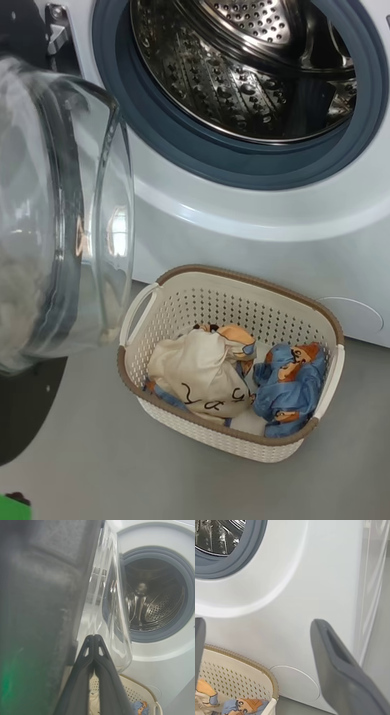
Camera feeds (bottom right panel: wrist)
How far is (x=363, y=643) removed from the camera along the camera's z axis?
1.966 ft

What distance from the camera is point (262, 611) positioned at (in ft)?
1.51

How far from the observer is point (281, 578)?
42.0cm

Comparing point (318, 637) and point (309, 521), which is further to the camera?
point (309, 521)

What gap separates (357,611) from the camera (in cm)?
40.7

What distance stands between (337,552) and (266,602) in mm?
153

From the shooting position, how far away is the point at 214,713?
0.54 meters

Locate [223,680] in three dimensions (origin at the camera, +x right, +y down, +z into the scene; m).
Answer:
(-0.160, 0.147, 0.608)

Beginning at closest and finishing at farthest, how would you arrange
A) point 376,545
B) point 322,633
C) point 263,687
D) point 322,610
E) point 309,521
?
1. point 322,633
2. point 309,521
3. point 322,610
4. point 376,545
5. point 263,687

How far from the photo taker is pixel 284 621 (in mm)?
458

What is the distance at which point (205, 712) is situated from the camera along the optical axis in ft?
1.72

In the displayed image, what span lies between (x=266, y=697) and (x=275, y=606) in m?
0.21

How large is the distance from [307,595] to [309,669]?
16.7 cm

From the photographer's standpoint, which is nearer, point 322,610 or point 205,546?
point 322,610

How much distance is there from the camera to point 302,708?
605mm

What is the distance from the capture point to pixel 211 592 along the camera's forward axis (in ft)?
1.68

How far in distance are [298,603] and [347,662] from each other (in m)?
0.33

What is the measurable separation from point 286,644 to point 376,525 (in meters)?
0.24

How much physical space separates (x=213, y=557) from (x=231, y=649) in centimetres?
20.0

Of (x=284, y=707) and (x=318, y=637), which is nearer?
(x=318, y=637)

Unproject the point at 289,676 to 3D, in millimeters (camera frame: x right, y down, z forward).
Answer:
(-8, 118, 545)

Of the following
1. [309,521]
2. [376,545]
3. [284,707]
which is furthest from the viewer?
[284,707]

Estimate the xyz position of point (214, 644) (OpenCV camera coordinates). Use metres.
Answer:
(-0.174, 0.060, 0.581)
